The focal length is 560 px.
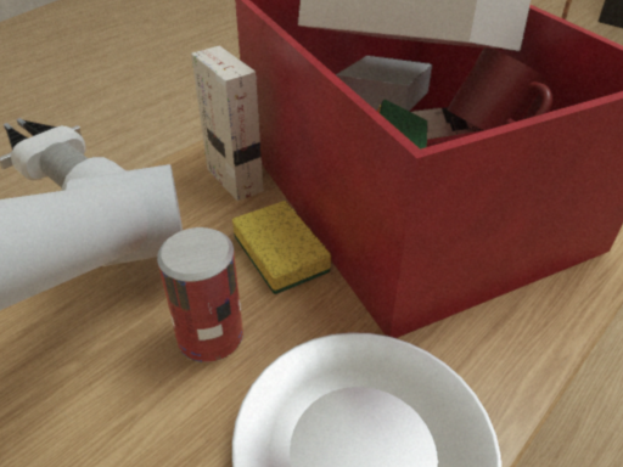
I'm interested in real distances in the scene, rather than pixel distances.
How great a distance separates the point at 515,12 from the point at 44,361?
60.3 centimetres

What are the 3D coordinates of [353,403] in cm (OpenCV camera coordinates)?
(3.7, 15.2, 50.7)

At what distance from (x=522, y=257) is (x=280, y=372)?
0.273m

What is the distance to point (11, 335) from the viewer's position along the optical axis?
1.853 feet

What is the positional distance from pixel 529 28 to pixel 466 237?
306mm

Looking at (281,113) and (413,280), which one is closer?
(413,280)

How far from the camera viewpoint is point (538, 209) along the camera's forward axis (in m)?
0.535

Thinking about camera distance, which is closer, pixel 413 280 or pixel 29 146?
pixel 413 280

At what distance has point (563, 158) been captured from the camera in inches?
19.74

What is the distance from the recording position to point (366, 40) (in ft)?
2.628

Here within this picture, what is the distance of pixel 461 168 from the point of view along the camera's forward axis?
0.446 meters

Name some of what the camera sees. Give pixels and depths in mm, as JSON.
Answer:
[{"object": "can", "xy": [202, 293], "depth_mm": 473}, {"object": "box", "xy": [229, 121], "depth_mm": 646}, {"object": "sponge", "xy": [281, 247], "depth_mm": 622}]

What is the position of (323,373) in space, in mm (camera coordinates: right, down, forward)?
(11, 130, 522)

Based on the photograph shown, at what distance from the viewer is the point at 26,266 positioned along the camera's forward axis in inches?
13.57

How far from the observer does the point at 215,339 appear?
20.40 inches

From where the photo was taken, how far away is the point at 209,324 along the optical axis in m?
0.501

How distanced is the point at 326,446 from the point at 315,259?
200 mm

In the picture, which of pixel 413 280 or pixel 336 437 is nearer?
pixel 336 437
